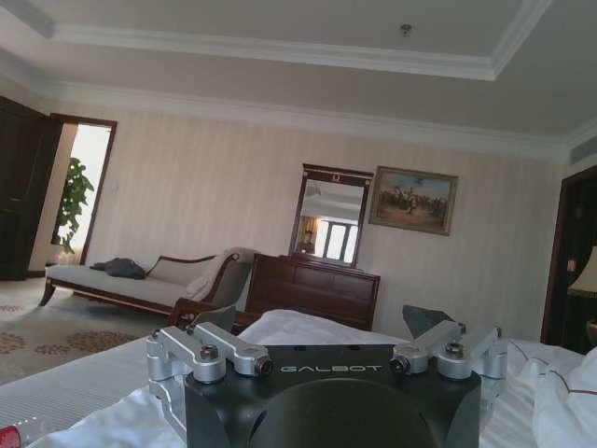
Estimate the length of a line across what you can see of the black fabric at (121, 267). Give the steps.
Real size ≈ 51.4 cm
Edges: (94, 264), (144, 270)
Size in the image = sqrt((144 - 94)^2 + (270 - 264)^2) = 50 px
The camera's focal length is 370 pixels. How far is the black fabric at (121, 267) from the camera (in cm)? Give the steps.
Distance from the camera = focal length * real size / size in the image = 370 * 51.4 / 50 = 380.4 cm
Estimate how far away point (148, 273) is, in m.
3.893
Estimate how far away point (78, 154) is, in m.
4.614
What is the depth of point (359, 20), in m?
2.518
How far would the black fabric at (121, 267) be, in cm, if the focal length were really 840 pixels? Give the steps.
Distance from the camera = focal length * real size / size in the image = 840 * 51.4 / 50 = 863.5 cm
